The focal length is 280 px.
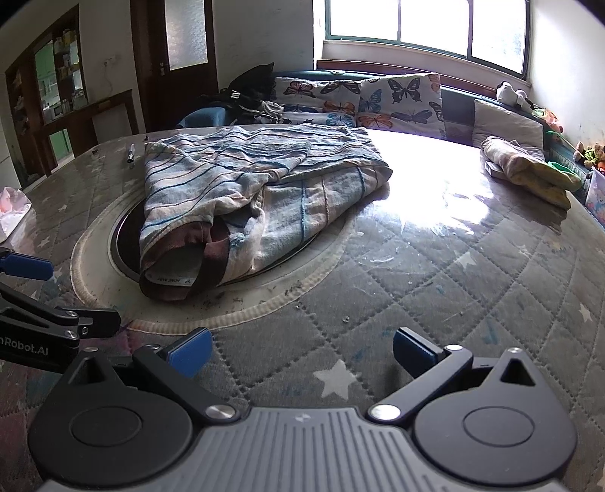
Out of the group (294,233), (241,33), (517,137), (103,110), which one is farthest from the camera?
(103,110)

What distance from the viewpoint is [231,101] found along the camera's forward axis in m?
1.40

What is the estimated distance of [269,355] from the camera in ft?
0.49

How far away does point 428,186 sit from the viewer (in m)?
0.32

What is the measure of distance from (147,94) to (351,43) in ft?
6.26

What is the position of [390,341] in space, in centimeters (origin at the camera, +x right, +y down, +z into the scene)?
(5.2, 4.6, 15.5)

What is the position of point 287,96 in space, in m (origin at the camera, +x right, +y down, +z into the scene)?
(-0.101, -1.085, 1.607)

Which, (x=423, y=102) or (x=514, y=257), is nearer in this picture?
(x=514, y=257)

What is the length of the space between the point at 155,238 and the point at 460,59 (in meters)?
2.81

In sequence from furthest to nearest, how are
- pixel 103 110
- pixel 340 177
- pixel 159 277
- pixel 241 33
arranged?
pixel 103 110 → pixel 241 33 → pixel 340 177 → pixel 159 277

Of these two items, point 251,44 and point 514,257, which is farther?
point 251,44

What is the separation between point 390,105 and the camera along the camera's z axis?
4.948 feet

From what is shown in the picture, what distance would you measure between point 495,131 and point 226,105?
1724 millimetres

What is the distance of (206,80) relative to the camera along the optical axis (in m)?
1.88

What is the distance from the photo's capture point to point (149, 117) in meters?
2.11

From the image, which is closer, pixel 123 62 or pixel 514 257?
pixel 514 257

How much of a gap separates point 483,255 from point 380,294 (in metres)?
0.12

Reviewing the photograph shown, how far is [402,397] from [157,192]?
0.28 meters

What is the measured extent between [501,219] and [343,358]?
26.6 cm

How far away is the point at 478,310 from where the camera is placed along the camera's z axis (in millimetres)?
174

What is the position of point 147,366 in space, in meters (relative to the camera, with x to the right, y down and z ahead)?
(-0.046, 0.031, 0.070)

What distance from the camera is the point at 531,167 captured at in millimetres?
309

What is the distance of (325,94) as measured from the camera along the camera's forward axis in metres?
1.55
